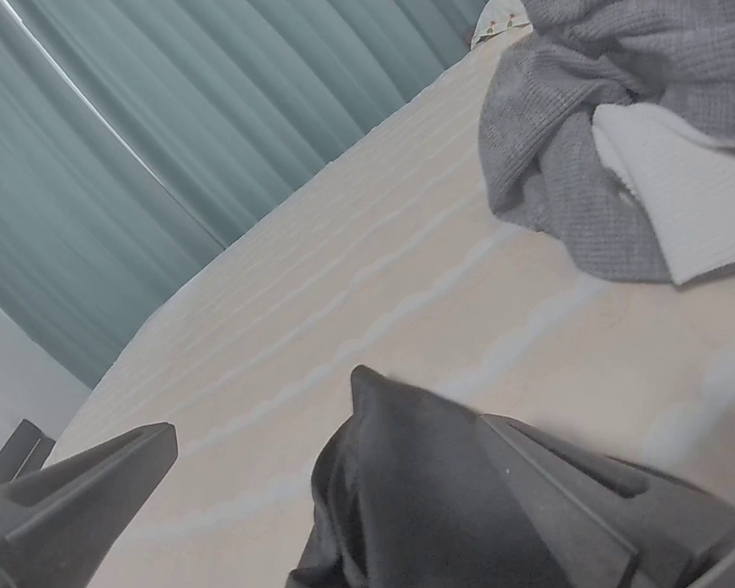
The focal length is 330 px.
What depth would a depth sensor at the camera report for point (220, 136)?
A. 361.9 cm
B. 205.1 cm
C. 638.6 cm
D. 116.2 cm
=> D.
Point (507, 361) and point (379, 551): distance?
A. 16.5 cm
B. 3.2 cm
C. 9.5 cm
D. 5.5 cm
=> C.
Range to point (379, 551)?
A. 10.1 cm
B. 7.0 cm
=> A.
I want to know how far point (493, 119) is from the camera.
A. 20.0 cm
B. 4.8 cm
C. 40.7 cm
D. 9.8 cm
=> A.
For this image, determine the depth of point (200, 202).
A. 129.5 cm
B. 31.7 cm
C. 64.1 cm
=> A.
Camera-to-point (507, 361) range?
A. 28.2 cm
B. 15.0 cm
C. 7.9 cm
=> B.
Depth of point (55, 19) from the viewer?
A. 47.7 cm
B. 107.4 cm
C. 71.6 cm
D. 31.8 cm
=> C.
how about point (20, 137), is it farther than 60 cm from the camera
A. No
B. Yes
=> B.
